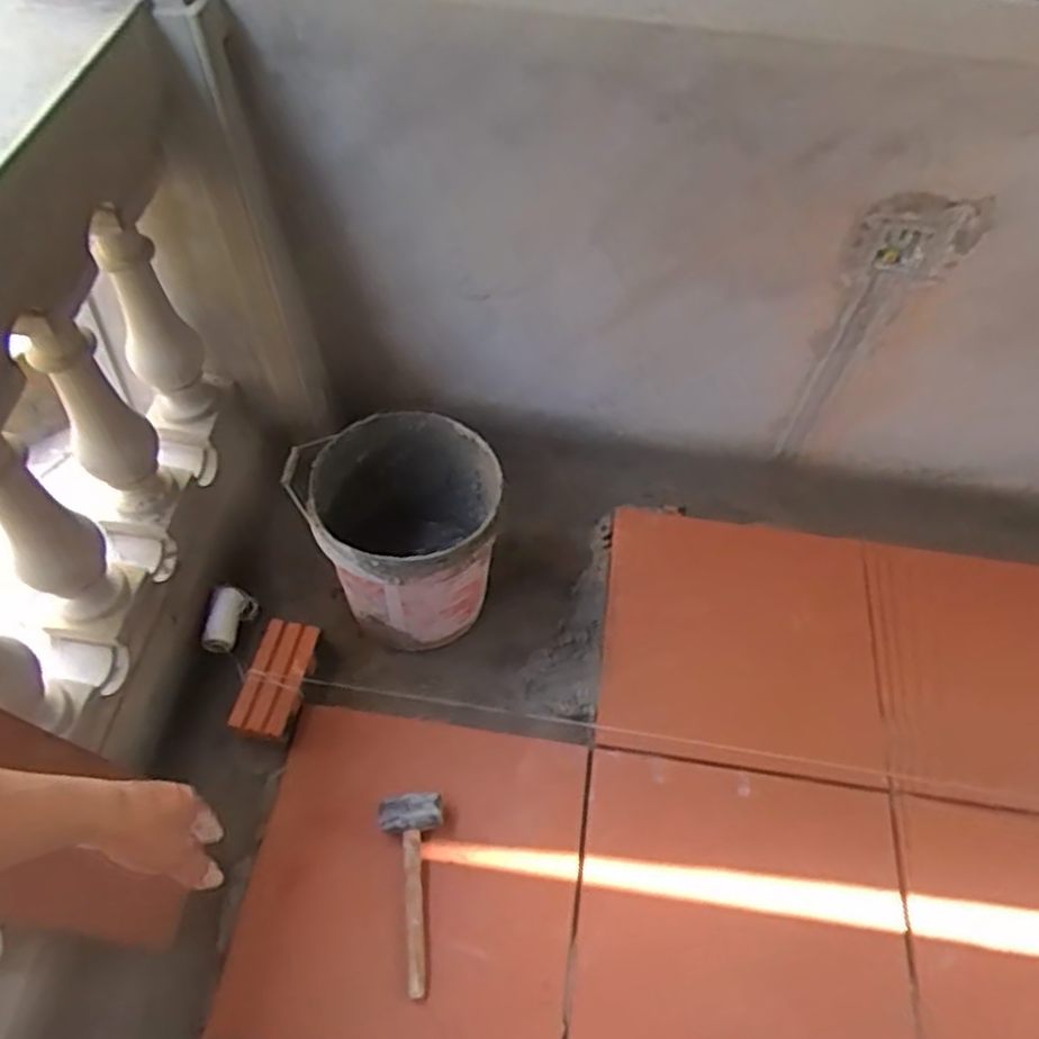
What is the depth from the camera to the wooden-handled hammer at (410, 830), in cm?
122.9
